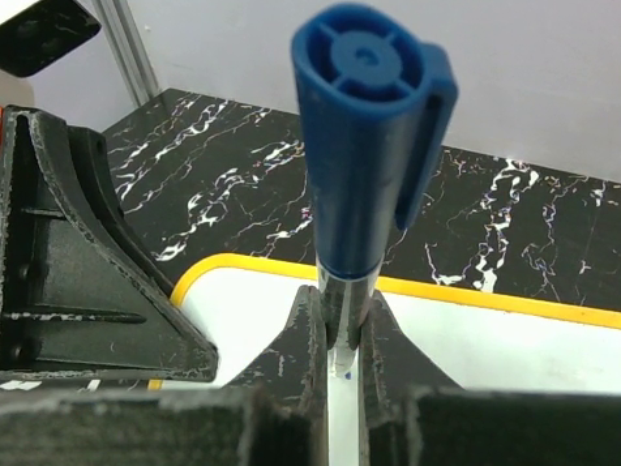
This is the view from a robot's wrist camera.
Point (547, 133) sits 49.5 cm from the camera.
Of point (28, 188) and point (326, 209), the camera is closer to point (326, 209).
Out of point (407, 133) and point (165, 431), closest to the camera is point (165, 431).
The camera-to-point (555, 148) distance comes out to 50.0 cm.
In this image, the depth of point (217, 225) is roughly 51.8 cm.
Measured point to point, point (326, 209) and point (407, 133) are 1.7 cm apart.
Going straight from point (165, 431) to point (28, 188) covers 19.4 cm.
